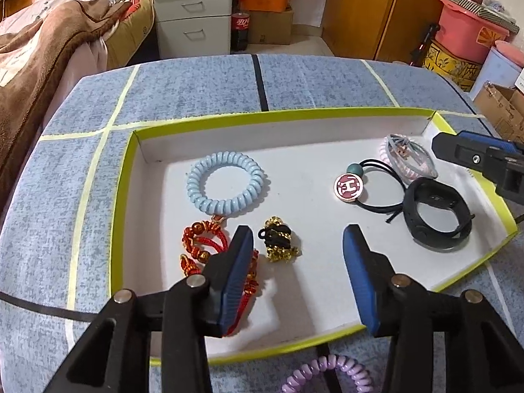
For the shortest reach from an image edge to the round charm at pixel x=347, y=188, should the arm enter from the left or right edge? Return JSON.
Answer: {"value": "right"}
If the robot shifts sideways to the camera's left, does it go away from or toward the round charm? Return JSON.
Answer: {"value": "away from"}
